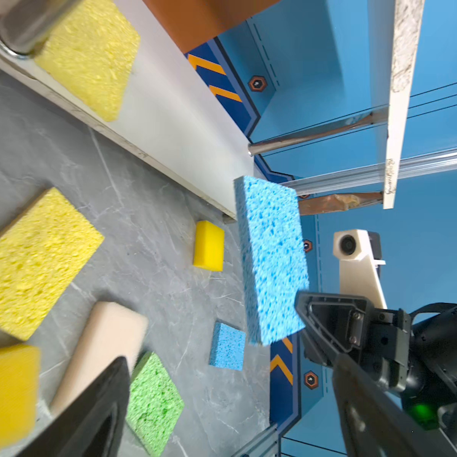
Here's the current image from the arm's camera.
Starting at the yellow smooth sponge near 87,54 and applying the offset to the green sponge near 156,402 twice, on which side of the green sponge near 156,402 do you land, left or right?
right
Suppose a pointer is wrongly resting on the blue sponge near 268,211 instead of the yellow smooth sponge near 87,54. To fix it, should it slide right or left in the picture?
left
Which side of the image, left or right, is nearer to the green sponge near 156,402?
left
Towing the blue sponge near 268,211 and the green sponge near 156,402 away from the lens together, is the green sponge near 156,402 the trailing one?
no
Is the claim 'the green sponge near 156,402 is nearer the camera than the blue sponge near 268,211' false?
yes
